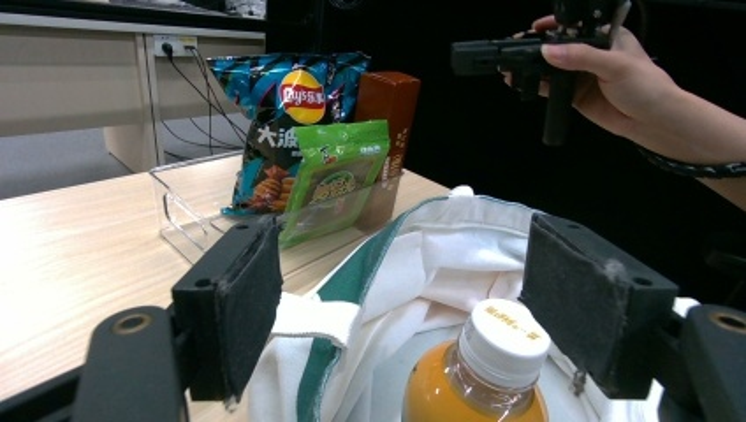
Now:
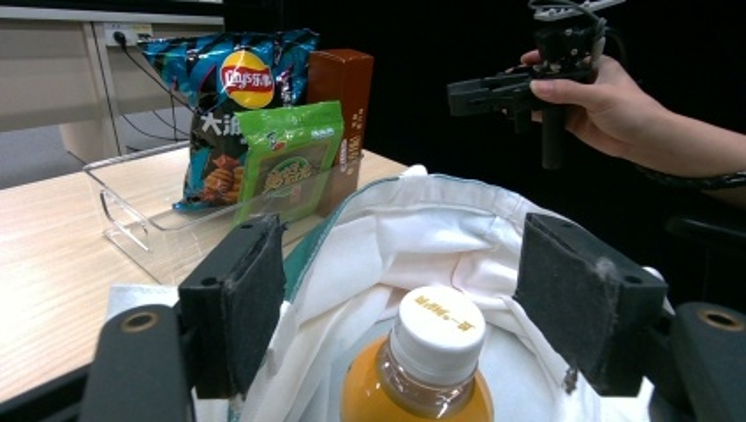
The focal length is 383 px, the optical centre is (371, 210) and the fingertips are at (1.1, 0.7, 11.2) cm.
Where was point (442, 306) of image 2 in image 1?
[510, 317]
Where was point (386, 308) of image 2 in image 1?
[424, 321]
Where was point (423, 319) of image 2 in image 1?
[494, 327]
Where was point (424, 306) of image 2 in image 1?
[495, 315]
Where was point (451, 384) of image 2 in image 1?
[518, 387]
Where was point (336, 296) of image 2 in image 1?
[383, 306]
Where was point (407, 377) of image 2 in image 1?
[477, 378]
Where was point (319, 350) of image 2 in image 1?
[363, 356]
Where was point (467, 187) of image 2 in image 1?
[509, 209]
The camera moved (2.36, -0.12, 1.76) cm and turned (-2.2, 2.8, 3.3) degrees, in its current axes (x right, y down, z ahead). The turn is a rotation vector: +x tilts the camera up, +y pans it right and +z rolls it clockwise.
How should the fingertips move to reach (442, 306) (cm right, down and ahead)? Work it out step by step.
Same point in image 1: (510, 317)
Lens distortion: small
Corrected for the turn = (510, 317) rotated by (2.2, -2.8, -3.3) degrees = (493, 292)
Shift in x = 493 - 442 = 51 px
Pixels from centre = 493 - 371 = 122 px
Depth = (focal length * move right - pixels from centre * move ahead) / shift = (383 * 2.36 - 122 * 1.76) / 51 = (903.88 - 214.72) / 51 = 689.16 / 51 = 13.5 cm
Right of the camera = (x - centre x) * depth / focal length = (442 - 371) * 13.5 / 383 = 2.5 cm
Down from the camera = (y - centre y) * depth / focal length = (306 - 210) * 13.5 / 383 = 3.4 cm
From the fingertips = (right, down, depth) - fingertips = (2.5, 3.4, 13.5) - (1.1, 0.7, 11.2) = (1.4, 2.7, 2.3) cm
Between the fingers? no
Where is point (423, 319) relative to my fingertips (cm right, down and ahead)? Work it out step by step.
Same point in image 1: (494, 327)
Lens distortion: small
Corrected for the turn = (494, 327) rotated by (2.2, -2.8, -3.3) degrees = (478, 303)
Shift in x = 478 - 423 = 55 px
Pixels from centre = 478 - 371 = 107 px
Depth = (focal length * move right - pixels from centre * move ahead) / shift = (383 * 2.36 - 107 * 1.76) / 55 = (903.88 - 188.32) / 55 = 715.56 / 55 = 13.0 cm
Right of the camera = (x - centre x) * depth / focal length = (423 - 371) * 13.0 / 383 = 1.8 cm
Down from the camera = (y - centre y) * depth / focal length = (319 - 210) * 13.0 / 383 = 3.7 cm
From the fingertips = (right, down, depth) - fingertips = (1.8, 3.7, 13.0) - (1.1, 0.7, 11.2) = (0.7, 3.0, 1.8) cm
Between the fingers? no
